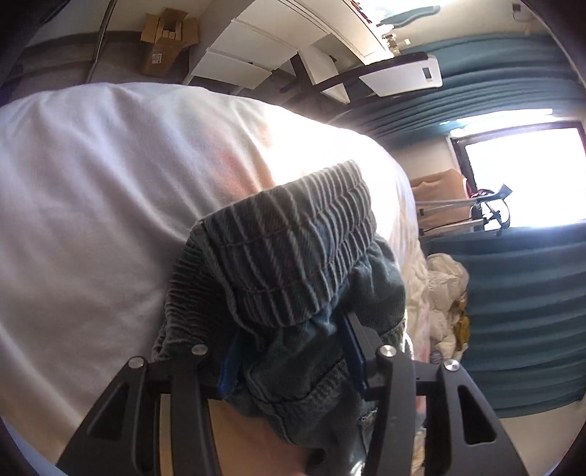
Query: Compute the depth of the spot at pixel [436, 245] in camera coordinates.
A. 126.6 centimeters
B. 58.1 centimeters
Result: A.
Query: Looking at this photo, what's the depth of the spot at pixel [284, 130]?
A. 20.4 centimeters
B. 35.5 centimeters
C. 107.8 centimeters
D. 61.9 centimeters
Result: A.
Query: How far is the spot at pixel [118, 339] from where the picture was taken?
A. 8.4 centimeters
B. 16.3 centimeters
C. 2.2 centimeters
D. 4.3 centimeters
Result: A.
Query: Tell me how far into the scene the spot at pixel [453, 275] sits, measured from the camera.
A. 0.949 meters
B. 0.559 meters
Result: A.
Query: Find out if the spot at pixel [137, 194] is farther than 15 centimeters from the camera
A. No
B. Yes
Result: A.
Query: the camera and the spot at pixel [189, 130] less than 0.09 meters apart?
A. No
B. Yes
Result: A.
